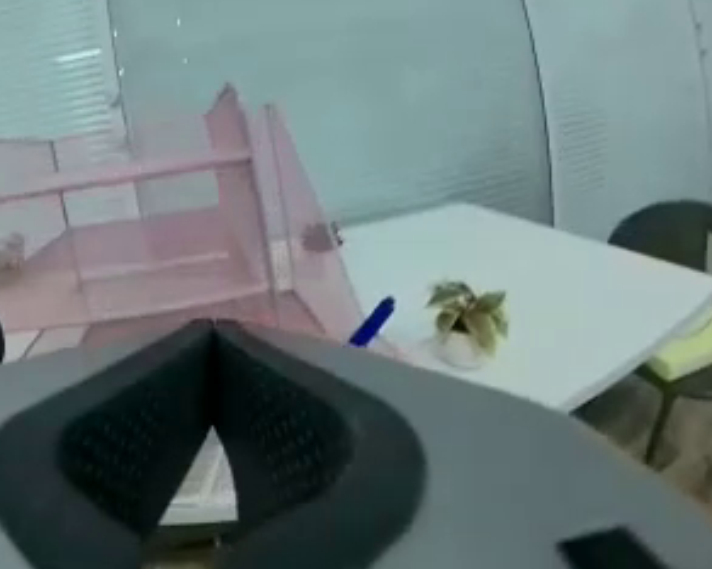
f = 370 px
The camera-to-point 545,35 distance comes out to 874 millimetres.
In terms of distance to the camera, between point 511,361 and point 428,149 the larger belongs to point 428,149.
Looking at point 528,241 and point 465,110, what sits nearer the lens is point 528,241.
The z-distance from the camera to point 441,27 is 770 millimetres.
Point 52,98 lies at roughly 535 millimetres from the camera.
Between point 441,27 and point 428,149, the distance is 297 millimetres.
